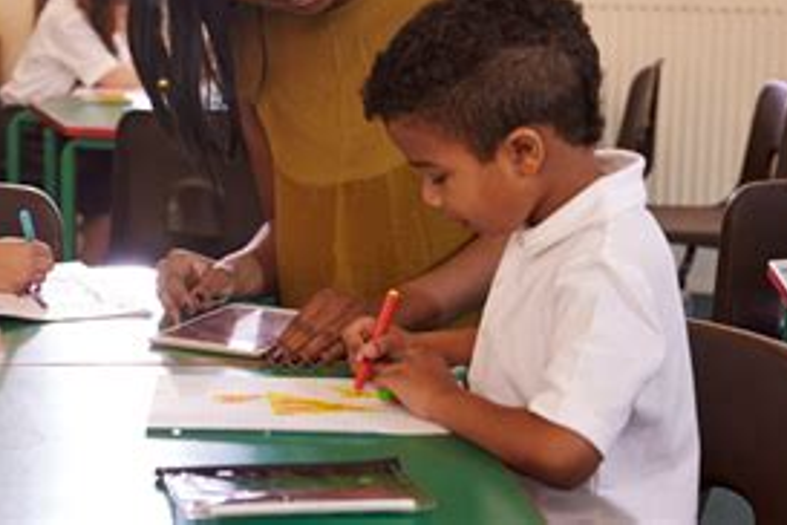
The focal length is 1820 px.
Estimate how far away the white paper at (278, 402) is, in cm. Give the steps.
Endpoints: (146, 426), (446, 430)
Physical span ≈ 29.0 cm
Span in pixels = √((446 - 146)² + (430 - 426)²) = 300 px
Distance = focal length × physical span / span in pixels = 1820 × 29.0 / 300 = 175.9 cm
